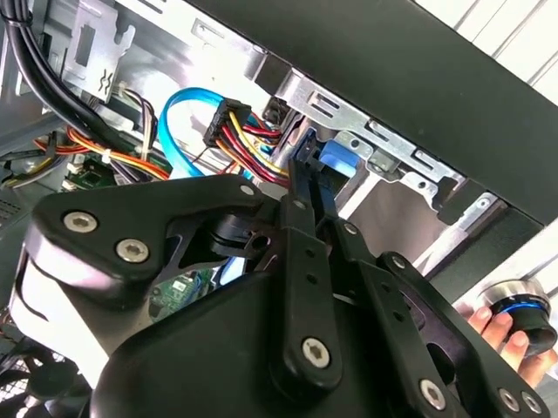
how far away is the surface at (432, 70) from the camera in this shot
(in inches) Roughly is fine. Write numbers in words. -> Four inches
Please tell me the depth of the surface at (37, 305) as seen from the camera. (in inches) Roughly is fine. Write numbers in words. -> Three inches
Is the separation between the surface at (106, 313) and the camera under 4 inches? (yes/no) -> Yes
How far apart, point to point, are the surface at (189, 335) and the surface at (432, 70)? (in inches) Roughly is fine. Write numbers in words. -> Four inches
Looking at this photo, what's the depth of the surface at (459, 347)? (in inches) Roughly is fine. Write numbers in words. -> Four inches
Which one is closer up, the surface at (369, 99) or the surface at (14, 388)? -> The surface at (369, 99)
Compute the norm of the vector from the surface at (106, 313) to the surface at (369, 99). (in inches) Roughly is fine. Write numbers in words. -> Four inches
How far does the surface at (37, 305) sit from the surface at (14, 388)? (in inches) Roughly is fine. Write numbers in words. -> Fourteen inches
